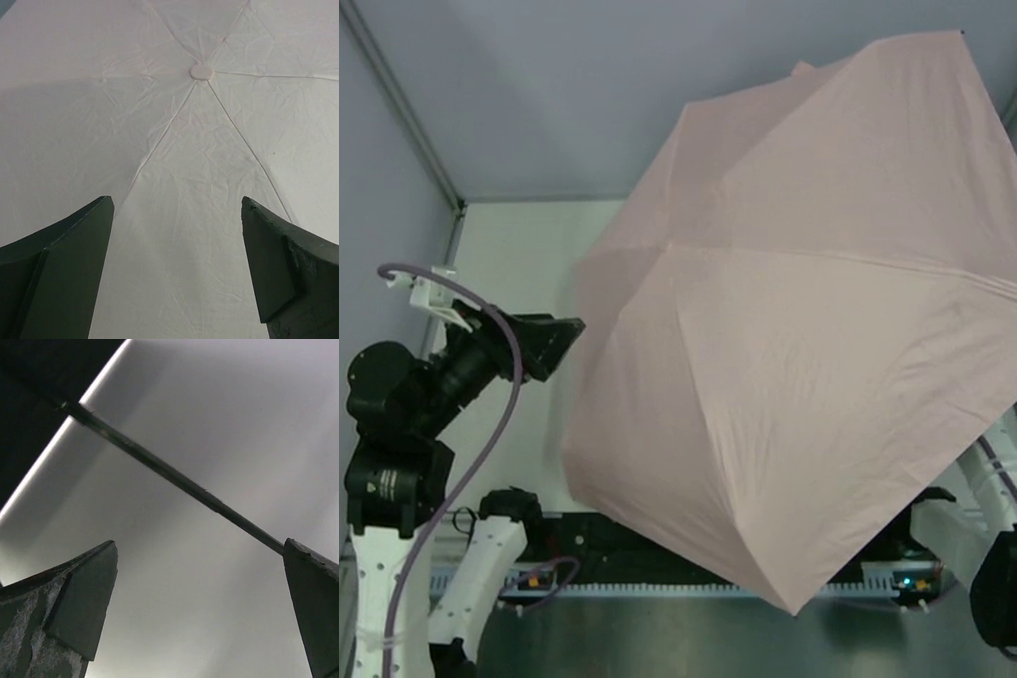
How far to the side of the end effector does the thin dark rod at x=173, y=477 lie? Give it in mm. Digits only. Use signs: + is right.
-43
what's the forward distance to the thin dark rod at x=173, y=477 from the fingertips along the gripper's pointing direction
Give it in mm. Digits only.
194
